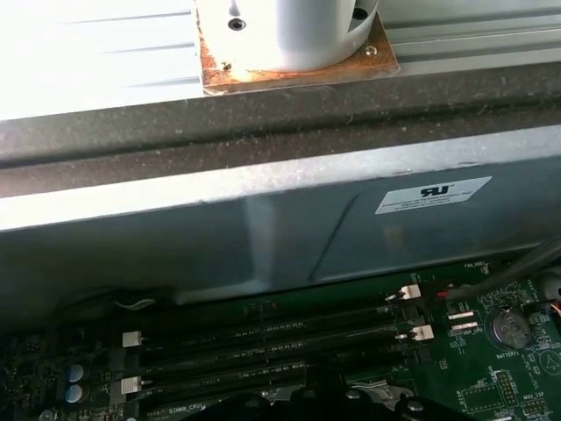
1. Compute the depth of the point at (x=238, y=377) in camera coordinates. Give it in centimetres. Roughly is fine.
approximately 18 cm
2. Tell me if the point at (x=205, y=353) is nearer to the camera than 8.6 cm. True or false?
false
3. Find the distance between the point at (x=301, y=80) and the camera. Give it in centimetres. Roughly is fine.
approximately 27 cm
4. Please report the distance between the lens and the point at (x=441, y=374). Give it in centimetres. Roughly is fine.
approximately 18 cm
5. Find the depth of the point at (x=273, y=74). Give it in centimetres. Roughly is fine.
approximately 27 cm
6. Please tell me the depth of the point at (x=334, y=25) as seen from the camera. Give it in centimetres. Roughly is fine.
approximately 25 cm
